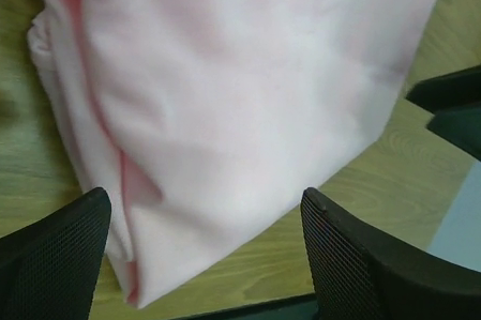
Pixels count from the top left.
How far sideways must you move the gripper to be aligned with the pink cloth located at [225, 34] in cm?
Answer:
0.9 centimeters to the right
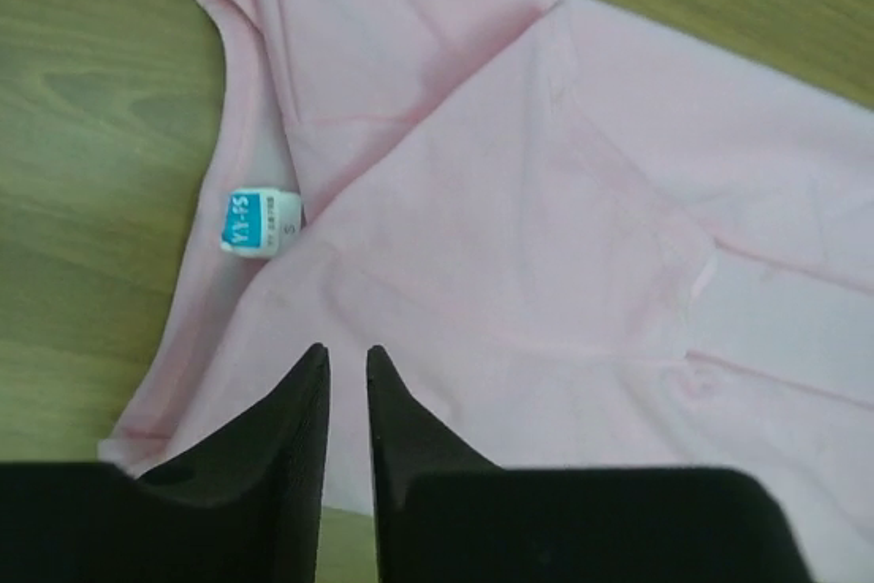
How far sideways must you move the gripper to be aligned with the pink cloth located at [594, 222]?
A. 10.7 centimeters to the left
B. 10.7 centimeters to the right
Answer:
B.
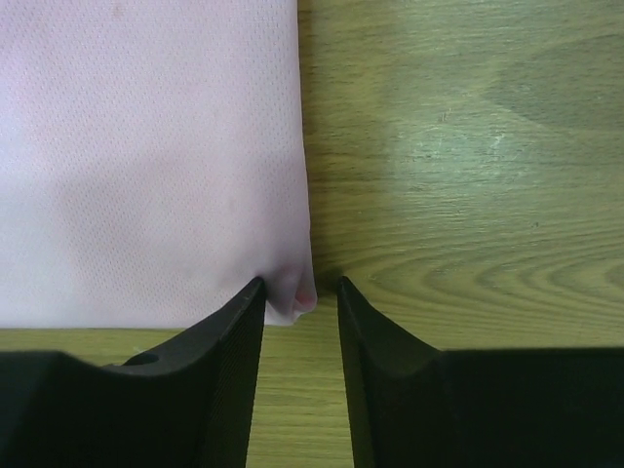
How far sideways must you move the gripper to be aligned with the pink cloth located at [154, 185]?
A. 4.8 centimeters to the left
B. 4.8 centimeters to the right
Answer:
A.
